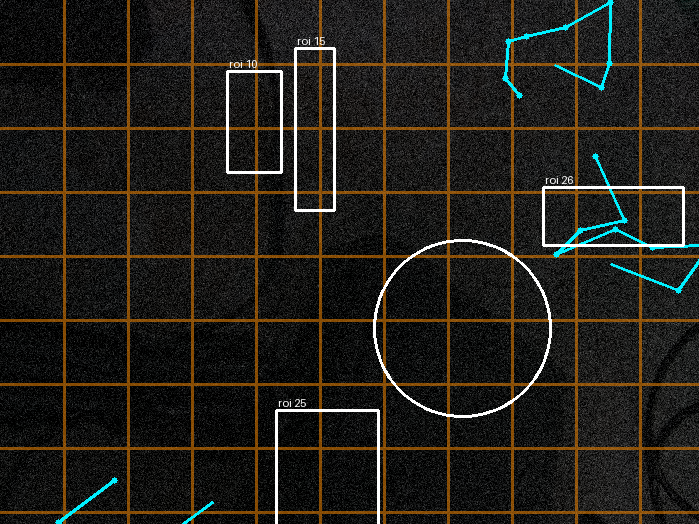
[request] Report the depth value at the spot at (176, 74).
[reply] 0.106 metres
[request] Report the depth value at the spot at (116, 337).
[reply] 0.084 metres
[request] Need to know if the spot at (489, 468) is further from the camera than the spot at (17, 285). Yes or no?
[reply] yes
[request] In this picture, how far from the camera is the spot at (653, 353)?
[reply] 0.294 metres
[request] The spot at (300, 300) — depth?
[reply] 0.120 metres
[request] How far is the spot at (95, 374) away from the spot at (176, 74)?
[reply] 0.063 metres
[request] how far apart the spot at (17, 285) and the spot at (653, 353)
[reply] 0.354 metres
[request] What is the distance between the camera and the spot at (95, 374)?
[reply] 0.080 metres
